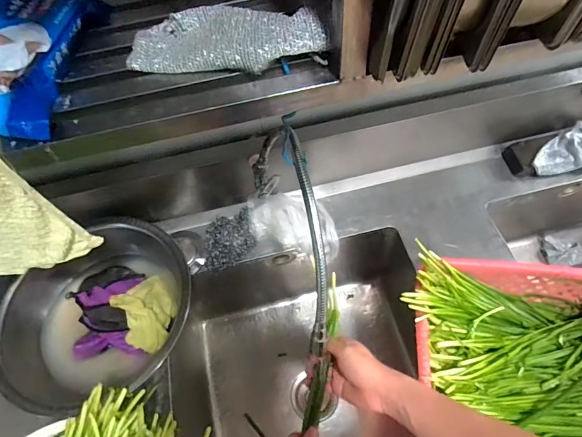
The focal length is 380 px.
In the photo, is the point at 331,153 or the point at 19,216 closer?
the point at 19,216

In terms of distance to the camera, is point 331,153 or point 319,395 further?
point 331,153

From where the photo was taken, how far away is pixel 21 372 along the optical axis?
68.5 cm

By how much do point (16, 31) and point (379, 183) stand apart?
720 mm

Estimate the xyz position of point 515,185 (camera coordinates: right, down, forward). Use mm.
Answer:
(508, -75, 867)

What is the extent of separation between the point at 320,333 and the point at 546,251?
0.91 m

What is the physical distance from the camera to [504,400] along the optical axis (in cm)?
58.6

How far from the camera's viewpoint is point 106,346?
0.81 m

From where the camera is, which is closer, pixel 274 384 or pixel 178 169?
pixel 178 169

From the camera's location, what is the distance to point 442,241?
0.82 meters

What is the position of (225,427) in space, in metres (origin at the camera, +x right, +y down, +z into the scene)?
(-0.153, 0.484, 0.888)

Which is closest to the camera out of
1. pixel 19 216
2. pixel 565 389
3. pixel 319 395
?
pixel 19 216

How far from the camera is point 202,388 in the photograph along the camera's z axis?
92.6cm

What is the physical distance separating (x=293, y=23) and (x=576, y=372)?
65.9cm

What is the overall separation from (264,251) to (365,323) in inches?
14.95

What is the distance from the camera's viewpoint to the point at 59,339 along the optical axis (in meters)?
0.75

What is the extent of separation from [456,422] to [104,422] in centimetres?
47.1

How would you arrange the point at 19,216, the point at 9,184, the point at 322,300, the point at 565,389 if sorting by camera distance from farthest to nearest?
the point at 565,389
the point at 322,300
the point at 19,216
the point at 9,184

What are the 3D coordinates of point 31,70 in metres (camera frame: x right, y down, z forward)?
(-0.227, -0.129, 0.335)

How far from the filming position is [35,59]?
33.7 cm

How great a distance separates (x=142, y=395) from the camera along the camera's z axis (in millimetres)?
578

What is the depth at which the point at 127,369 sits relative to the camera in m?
0.82

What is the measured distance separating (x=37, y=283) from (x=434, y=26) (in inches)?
30.89
